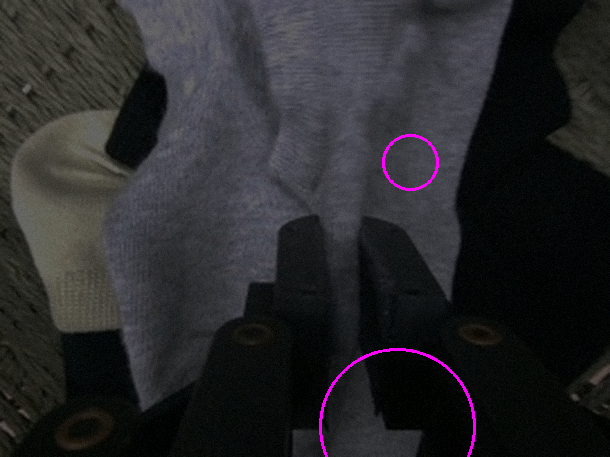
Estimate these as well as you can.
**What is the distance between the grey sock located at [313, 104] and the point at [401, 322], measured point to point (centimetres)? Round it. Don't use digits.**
five centimetres

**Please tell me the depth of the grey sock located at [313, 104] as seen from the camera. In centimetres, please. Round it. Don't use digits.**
ten centimetres

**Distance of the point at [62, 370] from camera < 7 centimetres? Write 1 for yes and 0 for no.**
0

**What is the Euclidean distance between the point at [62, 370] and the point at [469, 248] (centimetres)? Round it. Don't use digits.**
fifteen centimetres

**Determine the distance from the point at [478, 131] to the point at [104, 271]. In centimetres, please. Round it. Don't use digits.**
eleven centimetres

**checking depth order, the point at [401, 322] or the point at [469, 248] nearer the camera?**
the point at [401, 322]

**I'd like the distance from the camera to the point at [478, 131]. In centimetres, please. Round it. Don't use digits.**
thirteen centimetres

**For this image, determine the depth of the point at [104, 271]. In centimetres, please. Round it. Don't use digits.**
fourteen centimetres

